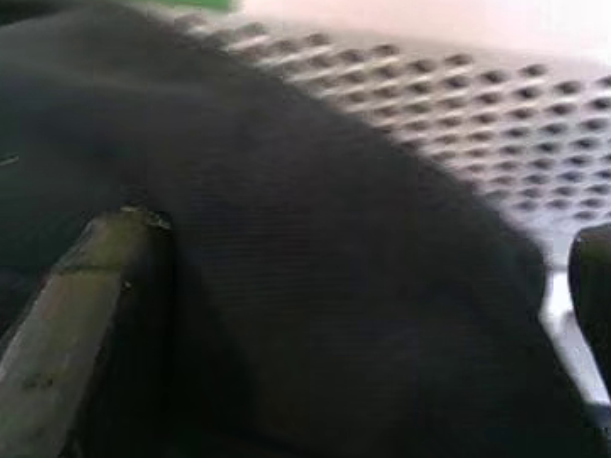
does the point at column 356, row 207 sit closer to the lens than the point at column 66, row 284 does
No
Figure out whether the point at column 36, row 325 or the point at column 146, row 212 is nearer the camera.
point at column 36, row 325
Given the point at column 75, row 191 and the point at column 525, row 31, return the one closer to the camera.
point at column 75, row 191
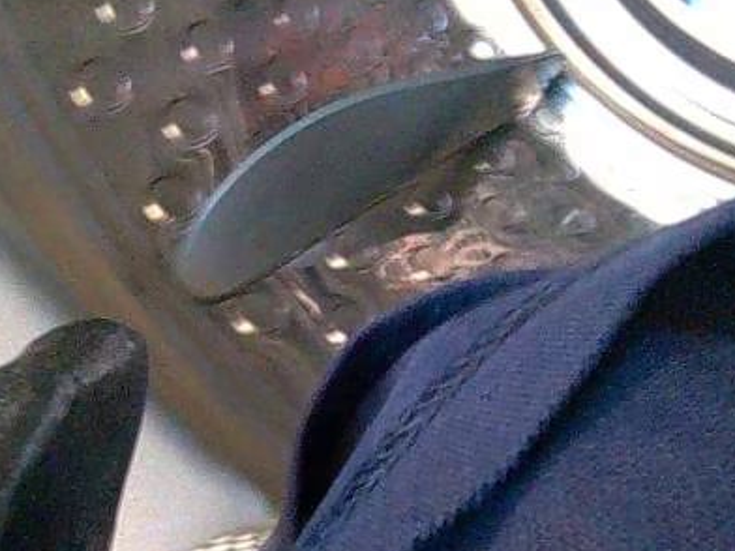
does the point at column 449, row 212 sit closer to the lens than the point at column 284, row 298 does
No
Figure out whether the point at column 604, row 431 or the point at column 683, row 156 is nearer the camera.
point at column 604, row 431
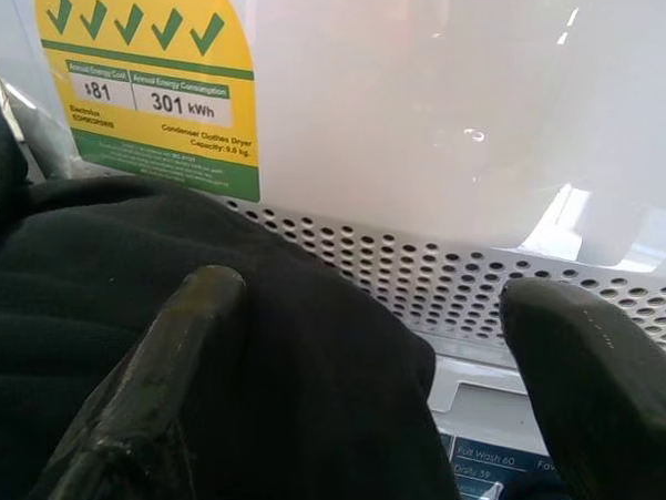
does the point at column 201, row 366 sit closer to the lens than the point at column 465, row 131 does
Yes
Figure out whether the point at column 382, row 236 or the point at column 231, row 286 is nearer the camera.
point at column 231, row 286
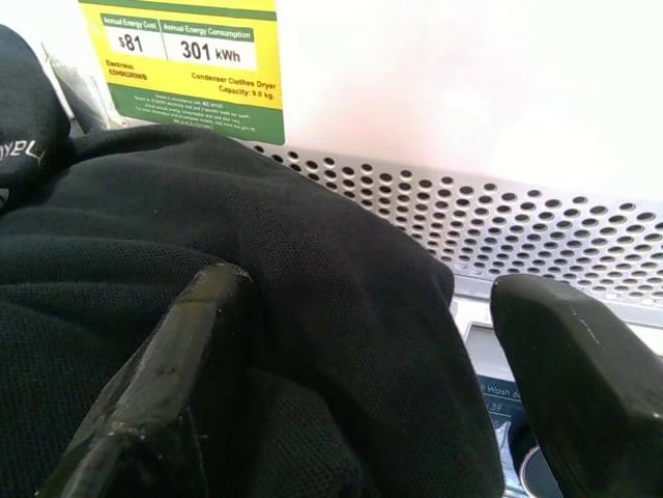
does the point at column 372, row 217 sit closer to the lens than the point at column 334, row 339 does
No
Figure out whether the point at column 658, row 150 or the point at column 45, row 40 is nearer the camera.
point at column 658, row 150
